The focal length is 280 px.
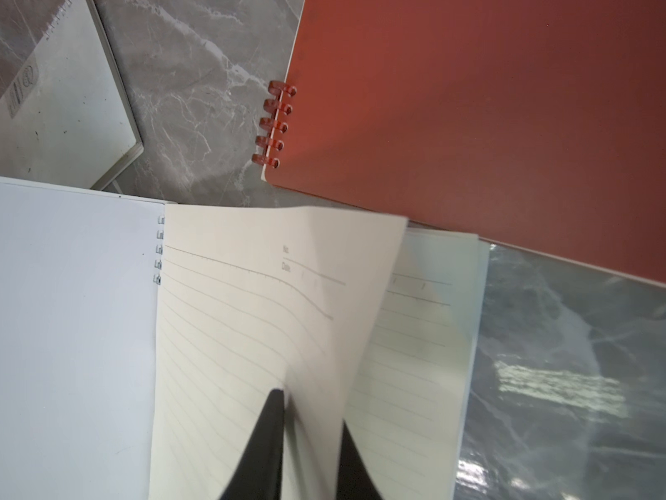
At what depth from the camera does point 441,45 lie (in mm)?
138

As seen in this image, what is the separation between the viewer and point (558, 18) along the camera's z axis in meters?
0.125

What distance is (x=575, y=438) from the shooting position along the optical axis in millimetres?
130

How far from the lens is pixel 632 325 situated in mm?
123

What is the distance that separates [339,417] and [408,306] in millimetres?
75

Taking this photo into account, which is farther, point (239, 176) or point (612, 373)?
point (239, 176)

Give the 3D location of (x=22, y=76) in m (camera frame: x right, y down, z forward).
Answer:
(-0.321, -0.167, 0.250)

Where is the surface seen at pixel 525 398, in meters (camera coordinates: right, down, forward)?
(0.083, 0.060, 0.134)

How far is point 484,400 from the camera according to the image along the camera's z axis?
13.8 centimetres

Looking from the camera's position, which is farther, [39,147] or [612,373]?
[39,147]

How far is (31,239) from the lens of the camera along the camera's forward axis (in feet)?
0.446

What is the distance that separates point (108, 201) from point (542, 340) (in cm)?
23.7

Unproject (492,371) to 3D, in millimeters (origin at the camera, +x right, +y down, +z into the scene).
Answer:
(71, 51, 137)

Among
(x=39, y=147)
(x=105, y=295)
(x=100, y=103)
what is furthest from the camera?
(x=39, y=147)

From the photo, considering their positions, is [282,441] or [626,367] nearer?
[282,441]

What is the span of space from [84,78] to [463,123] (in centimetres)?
29.1

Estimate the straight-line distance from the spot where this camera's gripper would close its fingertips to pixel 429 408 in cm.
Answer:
7.5

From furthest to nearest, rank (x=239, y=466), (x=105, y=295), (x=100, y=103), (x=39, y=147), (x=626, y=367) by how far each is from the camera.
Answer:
(x=39, y=147), (x=100, y=103), (x=105, y=295), (x=626, y=367), (x=239, y=466)

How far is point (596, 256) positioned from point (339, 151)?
11.8cm

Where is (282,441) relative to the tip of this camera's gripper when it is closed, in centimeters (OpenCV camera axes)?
(-0.4, -0.1, -1.9)

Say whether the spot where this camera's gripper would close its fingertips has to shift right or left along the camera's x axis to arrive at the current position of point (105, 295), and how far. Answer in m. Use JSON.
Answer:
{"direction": "left", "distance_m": 0.130}

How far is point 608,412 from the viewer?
0.414 feet

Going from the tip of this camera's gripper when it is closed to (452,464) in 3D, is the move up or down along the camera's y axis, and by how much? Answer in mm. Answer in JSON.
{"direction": "down", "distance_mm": 46}

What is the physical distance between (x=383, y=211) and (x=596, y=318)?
0.310 ft

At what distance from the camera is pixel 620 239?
0.123 meters

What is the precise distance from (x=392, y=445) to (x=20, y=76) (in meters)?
0.450

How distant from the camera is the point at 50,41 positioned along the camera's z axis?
0.226 meters
